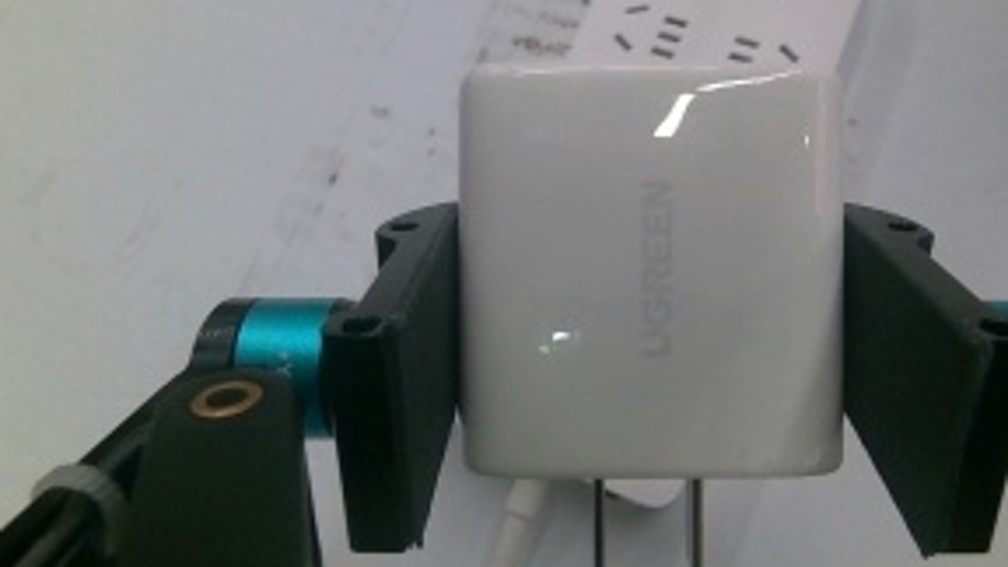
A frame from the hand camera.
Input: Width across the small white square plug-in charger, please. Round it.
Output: A grasp on the small white square plug-in charger requires a jaw opening of about 5 cm.
